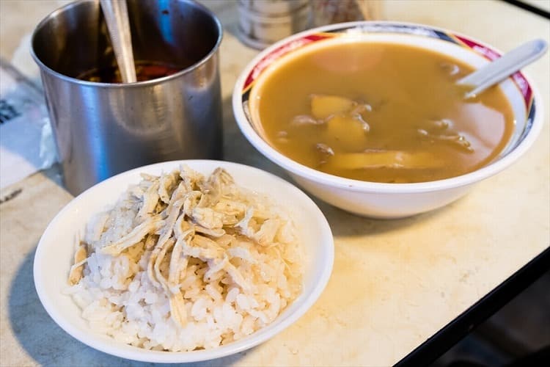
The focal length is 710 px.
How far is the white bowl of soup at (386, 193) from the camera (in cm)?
42.0
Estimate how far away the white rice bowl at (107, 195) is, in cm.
32.3
